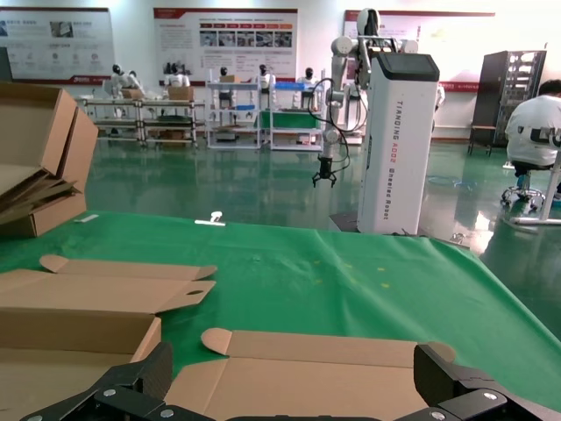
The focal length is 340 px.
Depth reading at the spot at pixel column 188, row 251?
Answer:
Seen from the camera, the spot at pixel column 188, row 251 lies at a depth of 0.67 metres.
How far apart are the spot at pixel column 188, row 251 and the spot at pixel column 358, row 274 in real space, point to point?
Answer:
The distance from the spot at pixel column 188, row 251 to the spot at pixel column 358, row 274 is 0.33 metres.
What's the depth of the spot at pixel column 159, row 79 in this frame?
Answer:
The scene depth at the spot at pixel column 159, row 79 is 5.67 metres.
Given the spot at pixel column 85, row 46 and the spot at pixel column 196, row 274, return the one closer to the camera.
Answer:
Looking at the spot at pixel column 85, row 46 and the spot at pixel column 196, row 274, what sits nearer the lens is the spot at pixel column 196, row 274.
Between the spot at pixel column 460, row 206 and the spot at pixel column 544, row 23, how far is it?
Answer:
The direct distance between the spot at pixel column 544, row 23 and the spot at pixel column 460, row 206 works out to 3.89 metres.
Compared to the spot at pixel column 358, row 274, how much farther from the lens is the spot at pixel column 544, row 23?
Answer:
How much farther the spot at pixel column 544, row 23 is than the spot at pixel column 358, row 274 from the camera: 4.25 metres.
